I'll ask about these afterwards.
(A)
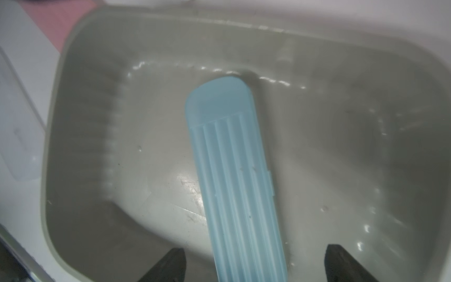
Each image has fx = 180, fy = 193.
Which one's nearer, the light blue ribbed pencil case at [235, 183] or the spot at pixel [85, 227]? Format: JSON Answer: {"estimate": "light blue ribbed pencil case at [235, 183]"}
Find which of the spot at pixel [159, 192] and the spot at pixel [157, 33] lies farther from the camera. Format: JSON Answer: {"estimate": "spot at pixel [159, 192]"}
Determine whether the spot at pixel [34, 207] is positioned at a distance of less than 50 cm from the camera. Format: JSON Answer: {"estimate": true}
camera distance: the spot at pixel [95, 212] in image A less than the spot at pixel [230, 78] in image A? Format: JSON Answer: {"estimate": false}
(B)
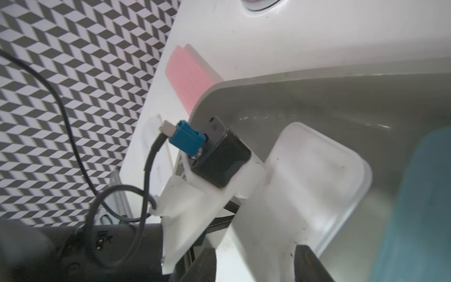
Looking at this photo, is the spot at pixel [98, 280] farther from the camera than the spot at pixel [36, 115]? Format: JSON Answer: {"estimate": false}
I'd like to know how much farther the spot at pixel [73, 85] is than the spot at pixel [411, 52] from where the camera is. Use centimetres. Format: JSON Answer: {"estimate_cm": 36.1}
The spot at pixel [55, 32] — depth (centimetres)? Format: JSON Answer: {"estimate_cm": 45.1}
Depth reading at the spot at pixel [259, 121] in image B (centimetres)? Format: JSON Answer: {"estimate_cm": 23.6}
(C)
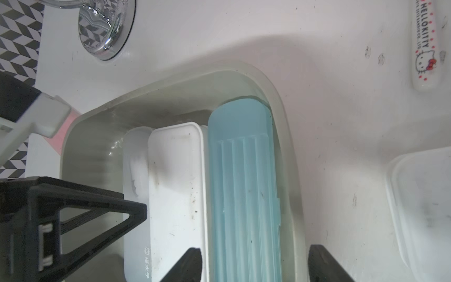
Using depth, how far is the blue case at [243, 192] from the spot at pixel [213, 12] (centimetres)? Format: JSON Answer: {"estimate_cm": 22.5}
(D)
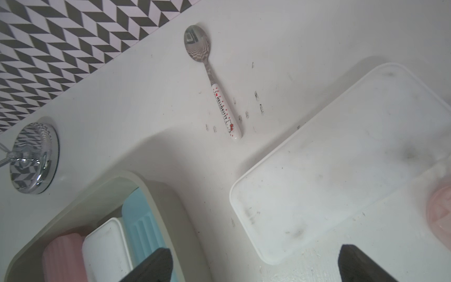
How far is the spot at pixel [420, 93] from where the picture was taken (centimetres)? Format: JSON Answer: {"estimate_cm": 14.3}
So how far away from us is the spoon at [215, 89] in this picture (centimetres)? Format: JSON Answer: {"estimate_cm": 24.8}
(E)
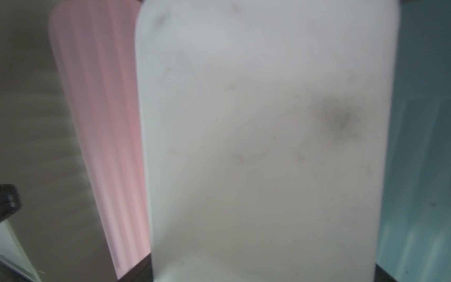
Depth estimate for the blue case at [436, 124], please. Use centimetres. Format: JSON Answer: {"estimate_cm": 7.5}
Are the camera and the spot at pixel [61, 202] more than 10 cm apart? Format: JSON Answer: {"estimate": true}
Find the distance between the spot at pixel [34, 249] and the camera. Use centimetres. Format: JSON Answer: {"estimate_cm": 16.9}
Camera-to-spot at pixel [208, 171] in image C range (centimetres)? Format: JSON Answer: {"estimate_cm": 18.9}
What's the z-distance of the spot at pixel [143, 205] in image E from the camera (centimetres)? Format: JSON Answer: {"estimate_cm": 12.2}
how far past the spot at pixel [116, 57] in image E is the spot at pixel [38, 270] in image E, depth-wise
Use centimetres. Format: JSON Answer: {"estimate_cm": 6.9}
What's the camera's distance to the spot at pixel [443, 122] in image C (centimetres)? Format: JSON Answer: {"estimate_cm": 12.5}
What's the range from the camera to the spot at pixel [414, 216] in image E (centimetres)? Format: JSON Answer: {"estimate_cm": 8.8}
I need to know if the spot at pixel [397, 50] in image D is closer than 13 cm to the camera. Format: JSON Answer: {"estimate": false}
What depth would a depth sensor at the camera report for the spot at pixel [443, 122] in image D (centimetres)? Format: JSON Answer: {"estimate_cm": 13.5}
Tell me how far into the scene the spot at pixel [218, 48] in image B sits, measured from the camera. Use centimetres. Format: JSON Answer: {"estimate_cm": 33.5}
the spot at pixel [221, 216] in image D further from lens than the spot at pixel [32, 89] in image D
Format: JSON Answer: {"estimate": false}
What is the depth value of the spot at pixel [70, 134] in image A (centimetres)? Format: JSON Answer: {"estimate_cm": 20.7}
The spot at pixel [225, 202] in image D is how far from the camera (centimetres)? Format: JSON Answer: {"estimate_cm": 22.7}
